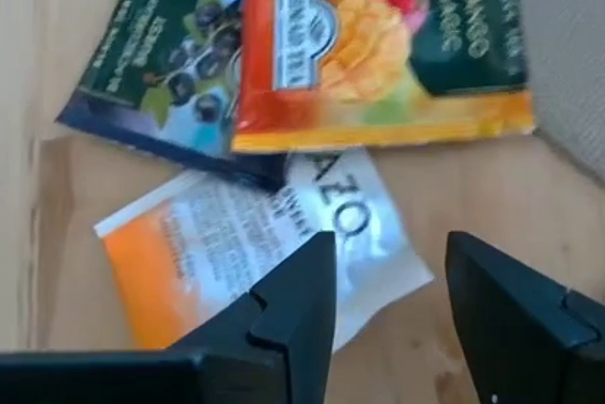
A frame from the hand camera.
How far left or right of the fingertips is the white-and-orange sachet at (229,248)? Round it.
Estimate: 4 cm to the left.

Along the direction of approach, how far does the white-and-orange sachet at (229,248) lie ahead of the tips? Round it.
Roughly 2 cm ahead of the tips.

